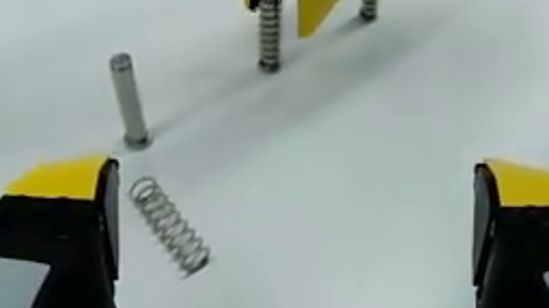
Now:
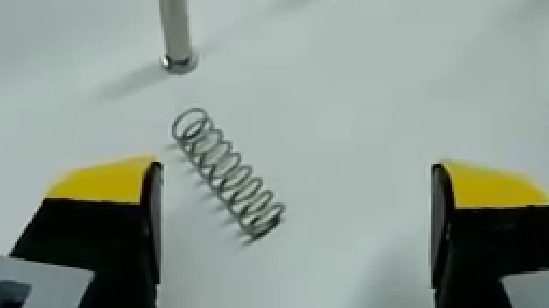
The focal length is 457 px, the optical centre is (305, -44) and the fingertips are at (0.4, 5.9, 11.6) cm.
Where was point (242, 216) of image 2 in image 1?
[179, 256]
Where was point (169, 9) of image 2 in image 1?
[125, 103]
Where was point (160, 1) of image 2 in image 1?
[117, 97]
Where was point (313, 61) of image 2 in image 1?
[246, 138]
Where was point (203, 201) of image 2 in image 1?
[153, 247]
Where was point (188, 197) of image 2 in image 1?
[142, 243]
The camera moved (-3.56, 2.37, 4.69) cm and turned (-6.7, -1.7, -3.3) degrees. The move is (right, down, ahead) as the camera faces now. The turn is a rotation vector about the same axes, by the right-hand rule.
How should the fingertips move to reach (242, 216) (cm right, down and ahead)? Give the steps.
In image 1: (179, 256)
Lens distortion: too large to triangulate
Depth by eye ≈ 12.7 cm
Right of the camera ≈ -2.0 cm
Down from the camera ≈ 8.2 cm
Offset = (right, down, depth) - fingertips = (-2.0, 8.2, 12.7) - (0.4, 5.9, 11.6) = (-2.4, 2.3, 1.1) cm
Between the fingers? no
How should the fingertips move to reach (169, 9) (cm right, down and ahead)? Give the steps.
In image 1: (125, 103)
Lens distortion: too large to triangulate
Depth by eye ≈ 17.6 cm
Right of the camera ≈ -5.5 cm
Down from the camera ≈ 2.1 cm
Offset = (right, down, depth) - fingertips = (-5.5, 2.1, 17.6) - (0.4, 5.9, 11.6) = (-5.9, -3.8, 6.0) cm
Between the fingers? no
